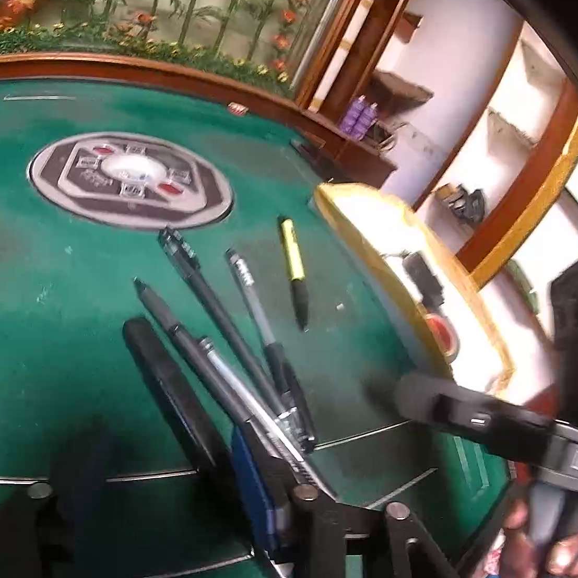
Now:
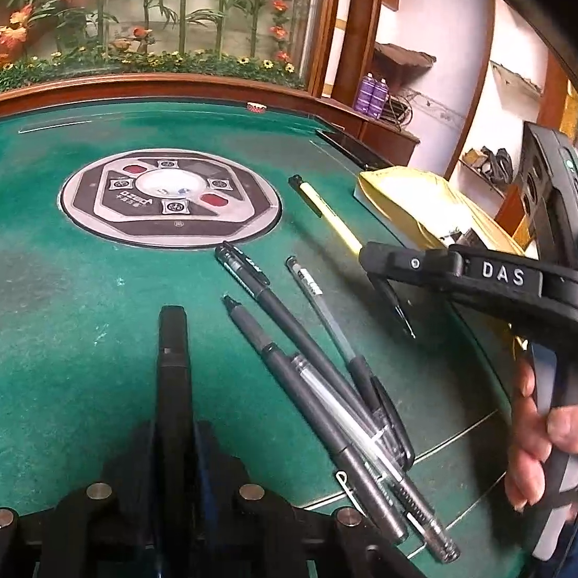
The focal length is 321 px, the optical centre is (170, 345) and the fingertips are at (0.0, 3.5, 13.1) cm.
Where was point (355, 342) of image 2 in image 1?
[277, 330]
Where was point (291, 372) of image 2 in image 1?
[197, 351]
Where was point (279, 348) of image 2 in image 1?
[185, 328]
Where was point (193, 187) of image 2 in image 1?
[154, 174]
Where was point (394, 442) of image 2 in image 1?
[299, 424]
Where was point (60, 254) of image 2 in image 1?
[19, 219]
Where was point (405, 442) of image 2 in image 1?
[309, 427]
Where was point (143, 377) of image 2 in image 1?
[73, 335]
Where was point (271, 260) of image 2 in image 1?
[210, 249]
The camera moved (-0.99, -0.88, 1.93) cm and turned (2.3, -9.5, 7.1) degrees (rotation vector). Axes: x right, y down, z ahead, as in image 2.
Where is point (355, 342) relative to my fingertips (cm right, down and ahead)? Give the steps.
In image 1: (277, 330)
Lens distortion: too large to triangulate
Depth by eye ≈ 16.7 cm
Right of the camera ≈ 10.9 cm
Down from the camera ≈ -0.1 cm
From the fingertips = (right, down, depth) - fingertips = (10.9, -0.1, 16.7) - (0.0, 3.5, 13.1) = (10.9, -3.6, 3.6) cm
Between the fingers? no
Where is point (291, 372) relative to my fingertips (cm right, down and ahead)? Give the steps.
In image 1: (197, 351)
Lens distortion: too large to triangulate
Depth by eye ≈ 14.4 cm
Right of the camera ≈ 5.7 cm
Down from the camera ≈ 1.3 cm
From the fingertips = (right, down, depth) - fingertips = (5.7, 1.3, 14.4) - (0.0, 3.5, 13.1) = (5.7, -2.2, 1.3) cm
Between the fingers? no
